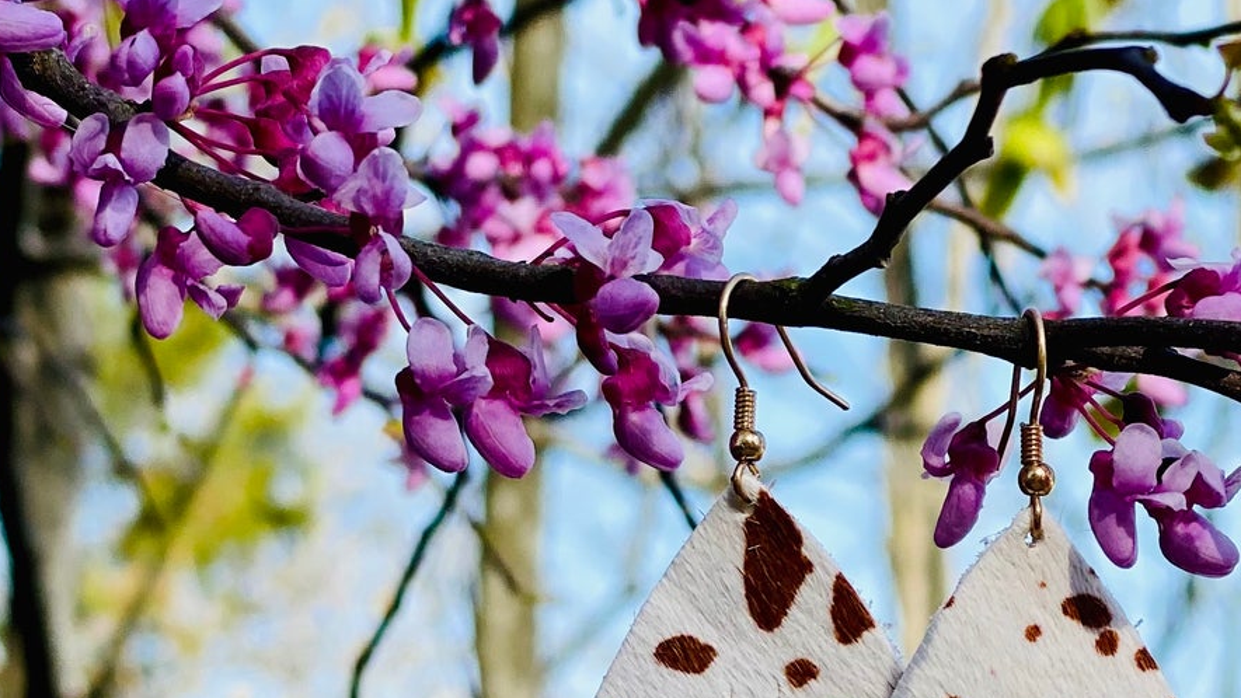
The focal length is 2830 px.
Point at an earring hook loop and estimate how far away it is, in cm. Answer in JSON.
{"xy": [1032, 433], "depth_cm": 20.5}
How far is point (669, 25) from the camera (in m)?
0.272
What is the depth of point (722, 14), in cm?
27.0
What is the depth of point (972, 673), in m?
0.207
